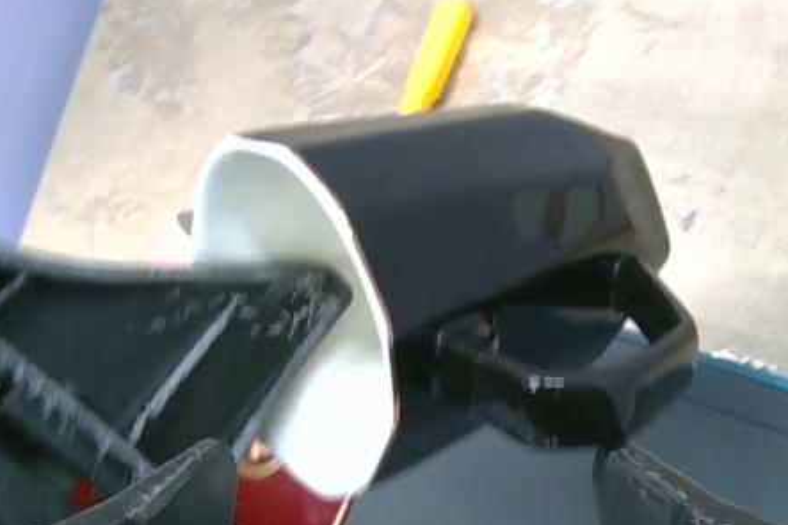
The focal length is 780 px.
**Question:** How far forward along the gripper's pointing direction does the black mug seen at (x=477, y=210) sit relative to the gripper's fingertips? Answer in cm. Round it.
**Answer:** 5

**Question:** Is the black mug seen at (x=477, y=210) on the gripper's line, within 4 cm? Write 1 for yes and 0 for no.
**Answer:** 1

